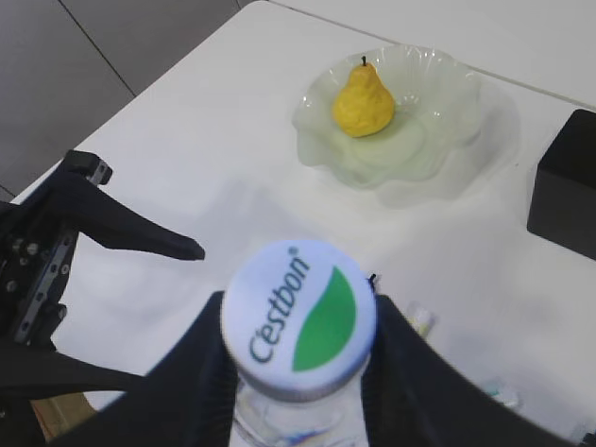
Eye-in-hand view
- How far off is the plate seen at (394, 121) from whoever took this picture?
- 593 millimeters, roughly.
- How far off is point (86, 334) from whoever took this picture?
- 569 millimeters, roughly.
- How far off is point (47, 32) from whoever took this picture?
- 1113 millimeters, roughly.
- How far off is point (478, 251) from whoever took this picture?
- 468 millimeters, roughly.
